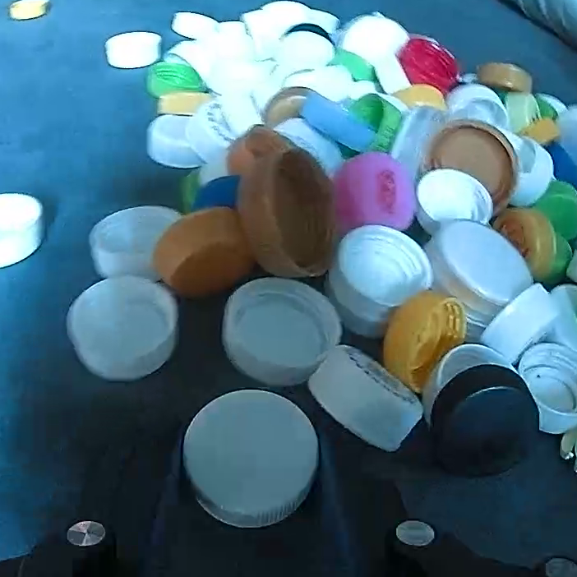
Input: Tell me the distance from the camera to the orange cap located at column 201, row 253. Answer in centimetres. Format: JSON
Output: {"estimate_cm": 14.1}
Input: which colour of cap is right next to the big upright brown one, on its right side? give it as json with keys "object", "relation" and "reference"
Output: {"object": "pink cap", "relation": "next to", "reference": "big upright brown cap"}
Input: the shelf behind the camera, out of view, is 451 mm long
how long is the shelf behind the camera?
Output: 451 mm
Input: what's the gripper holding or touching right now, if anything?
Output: it looks to have a round whitish cap between its dark jaws.
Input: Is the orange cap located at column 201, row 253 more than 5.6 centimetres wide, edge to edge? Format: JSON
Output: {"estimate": false}
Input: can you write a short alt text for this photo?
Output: a heap of colourful plastic caps on a dark surface, seen from just above a gripper.
